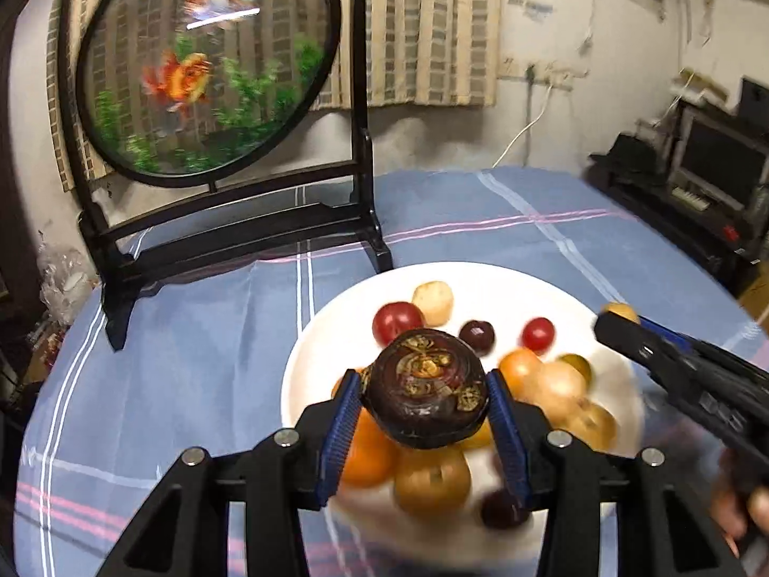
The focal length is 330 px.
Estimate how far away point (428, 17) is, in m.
0.609
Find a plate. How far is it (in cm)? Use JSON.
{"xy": [337, 340], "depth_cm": 24.8}
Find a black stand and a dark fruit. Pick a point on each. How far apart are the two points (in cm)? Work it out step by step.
Black stand: pixel (261, 229), depth ≈ 33.5 cm
Dark fruit: pixel (476, 332), depth ≈ 24.9 cm
Offset across the image ≈ 24.7 cm
Depth offset = 33.5 − 24.9 = 8.6 cm
Distance = √(offset across the image² + depth offset²) = √(24.7² + 8.6²) = 26.2 cm
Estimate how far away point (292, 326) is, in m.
0.286
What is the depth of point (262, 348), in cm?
25.8
